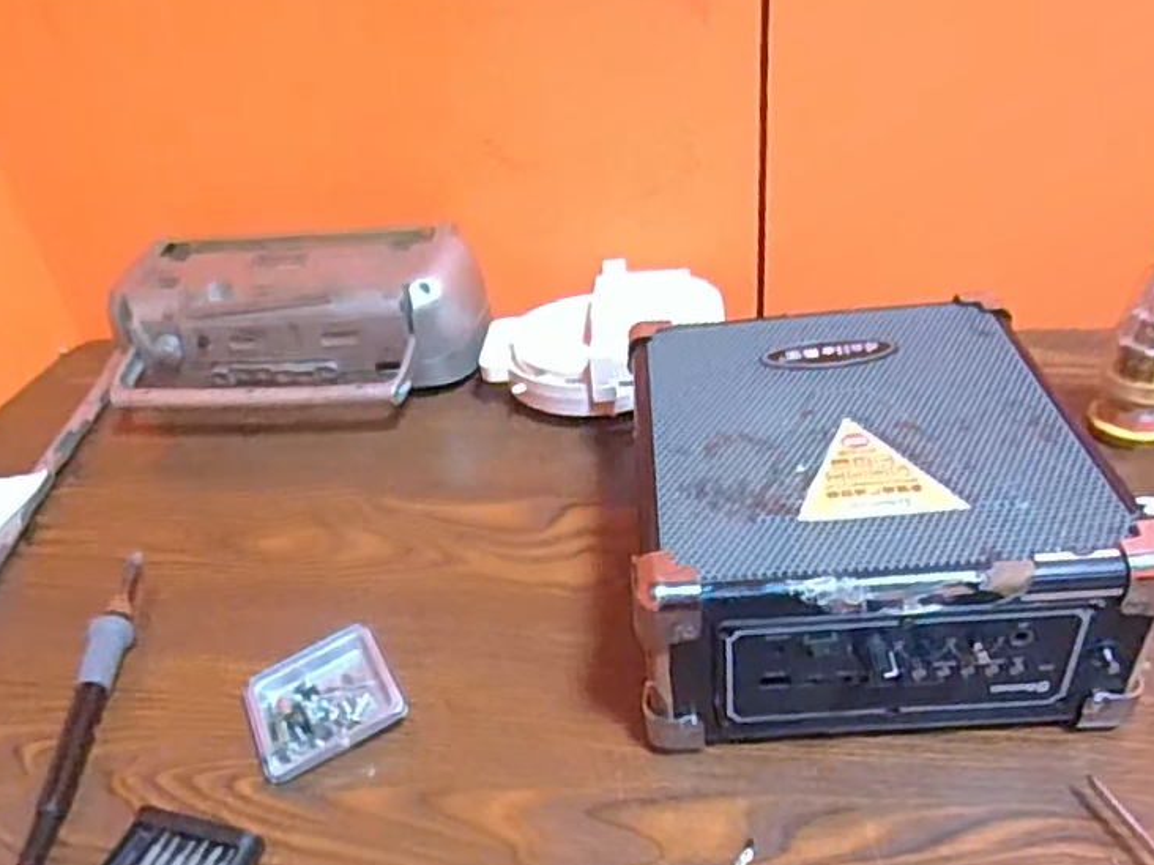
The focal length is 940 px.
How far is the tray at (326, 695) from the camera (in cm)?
46.9
